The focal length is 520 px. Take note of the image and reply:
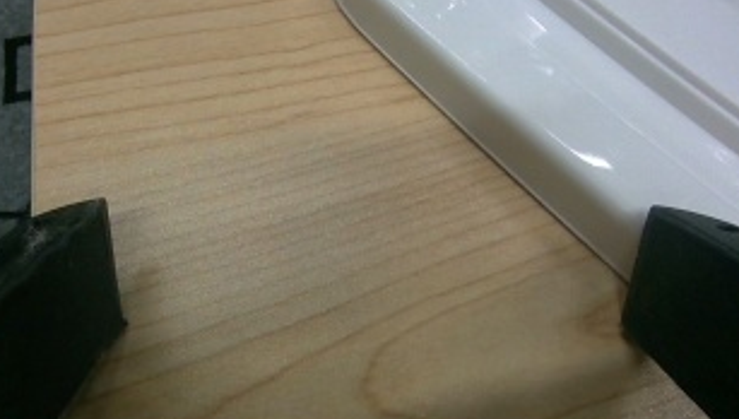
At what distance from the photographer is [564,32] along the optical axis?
13.1 centimetres

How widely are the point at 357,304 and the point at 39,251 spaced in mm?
56

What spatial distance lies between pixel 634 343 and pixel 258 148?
84 millimetres

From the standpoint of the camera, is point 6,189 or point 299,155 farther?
point 6,189

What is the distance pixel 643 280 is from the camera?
3.39 inches

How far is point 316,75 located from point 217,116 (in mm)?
25

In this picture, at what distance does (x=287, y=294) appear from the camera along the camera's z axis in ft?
0.328

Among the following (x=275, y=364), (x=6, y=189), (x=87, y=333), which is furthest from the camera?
(x=6, y=189)

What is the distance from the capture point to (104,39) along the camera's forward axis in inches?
4.77

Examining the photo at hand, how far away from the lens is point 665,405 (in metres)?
0.098

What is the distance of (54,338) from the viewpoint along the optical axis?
65 mm

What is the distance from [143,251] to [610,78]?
0.111 meters

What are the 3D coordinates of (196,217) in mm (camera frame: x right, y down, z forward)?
(-36, 2, 105)

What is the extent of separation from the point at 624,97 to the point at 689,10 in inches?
1.39

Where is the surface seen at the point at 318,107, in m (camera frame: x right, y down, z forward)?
(-0.012, -0.023, 0.118)

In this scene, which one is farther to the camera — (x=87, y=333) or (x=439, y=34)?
(x=439, y=34)

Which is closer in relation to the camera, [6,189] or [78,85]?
[78,85]

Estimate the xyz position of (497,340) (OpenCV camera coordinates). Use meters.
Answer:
(0.023, 0.024, 0.100)

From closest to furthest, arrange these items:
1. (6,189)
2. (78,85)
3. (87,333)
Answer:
(87,333) → (78,85) → (6,189)

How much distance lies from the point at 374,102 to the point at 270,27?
3.3 cm

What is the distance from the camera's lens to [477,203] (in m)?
0.112

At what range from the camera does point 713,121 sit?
0.122 m

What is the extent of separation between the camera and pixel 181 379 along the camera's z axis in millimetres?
92
